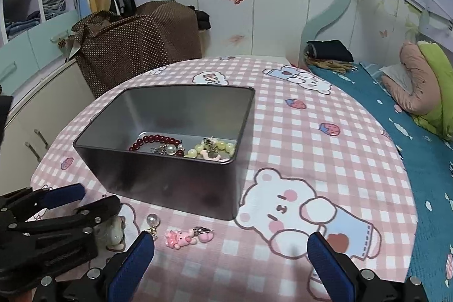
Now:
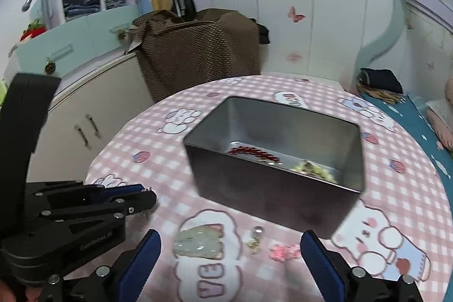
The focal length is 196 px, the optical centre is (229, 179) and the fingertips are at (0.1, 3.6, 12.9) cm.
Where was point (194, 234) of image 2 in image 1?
[99, 229]
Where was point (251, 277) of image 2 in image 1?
[149, 267]
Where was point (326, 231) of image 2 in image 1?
[226, 211]
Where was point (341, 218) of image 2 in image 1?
[231, 195]
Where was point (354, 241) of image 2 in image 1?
[265, 220]
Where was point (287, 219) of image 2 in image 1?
[184, 204]
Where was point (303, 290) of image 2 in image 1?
[203, 279]
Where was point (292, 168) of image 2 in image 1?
[192, 149]
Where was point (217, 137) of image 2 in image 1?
[124, 131]
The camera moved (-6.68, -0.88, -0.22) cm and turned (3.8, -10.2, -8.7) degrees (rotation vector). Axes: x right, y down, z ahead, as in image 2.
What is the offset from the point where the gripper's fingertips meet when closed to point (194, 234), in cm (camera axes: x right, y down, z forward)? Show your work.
Same point in image 1: (99, 229)
Lens distortion: too large to triangulate
Estimated depth ≈ 16.5 cm
Right of the camera ≈ -3.1 cm
Down from the camera ≈ 4.9 cm
From the fingertips = (right, down, depth) - fingertips = (-3.1, 4.9, 16.5) - (0.1, 3.6, 12.9) = (-3.2, 1.3, 3.6) cm
Between the fingers? no
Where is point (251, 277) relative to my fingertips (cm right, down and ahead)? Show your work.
Same point in image 1: (149, 267)
Lens distortion: too large to triangulate
Estimated depth ≈ 14.1 cm
Right of the camera ≈ 1.8 cm
Down from the camera ≈ 7.8 cm
From the fingertips = (right, down, depth) - fingertips = (1.8, 7.8, 14.1) - (0.1, 3.6, 12.9) = (1.7, 4.2, 1.2) cm
Between the fingers? no
